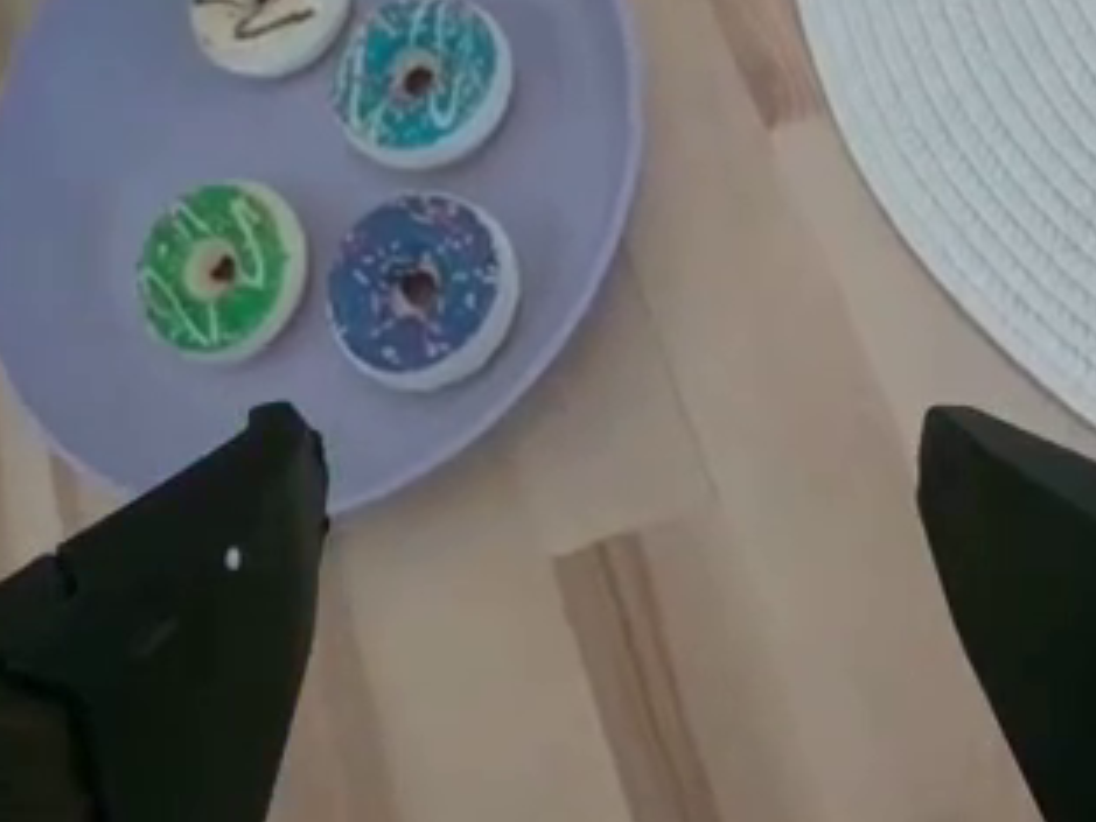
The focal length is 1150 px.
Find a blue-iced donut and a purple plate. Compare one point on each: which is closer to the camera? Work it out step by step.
Blue-iced donut: pixel (425, 285), depth ≈ 28.2 cm
Purple plate: pixel (131, 124), depth ≈ 33.7 cm
Compare the depths: 28.2 < 33.7
Closer: blue-iced donut
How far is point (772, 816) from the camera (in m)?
0.24
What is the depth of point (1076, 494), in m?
0.09
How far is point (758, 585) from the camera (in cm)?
25.5
